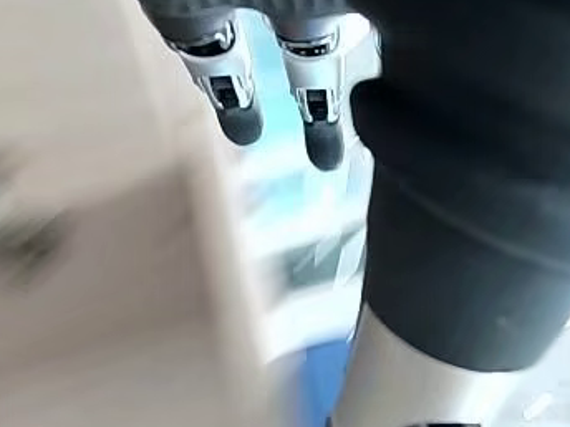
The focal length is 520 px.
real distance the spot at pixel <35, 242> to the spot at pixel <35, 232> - 0.4 inches
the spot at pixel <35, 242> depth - 13.2 inches
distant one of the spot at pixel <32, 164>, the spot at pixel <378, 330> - the spot at pixel <32, 164>
